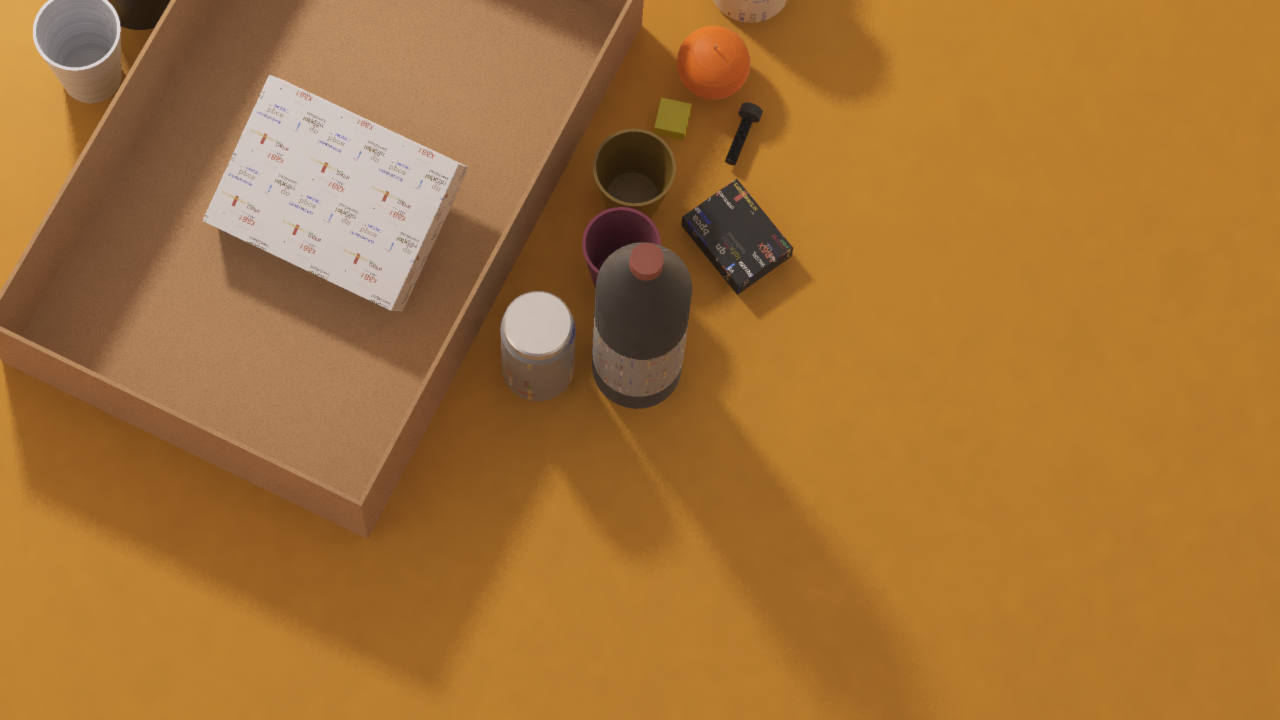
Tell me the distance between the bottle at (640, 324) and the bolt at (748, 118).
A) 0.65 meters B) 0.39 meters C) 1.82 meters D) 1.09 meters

B

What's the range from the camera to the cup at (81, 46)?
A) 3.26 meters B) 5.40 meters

A

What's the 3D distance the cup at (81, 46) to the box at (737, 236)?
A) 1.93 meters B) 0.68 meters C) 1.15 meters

B

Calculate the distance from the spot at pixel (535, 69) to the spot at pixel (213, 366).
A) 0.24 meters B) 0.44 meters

B

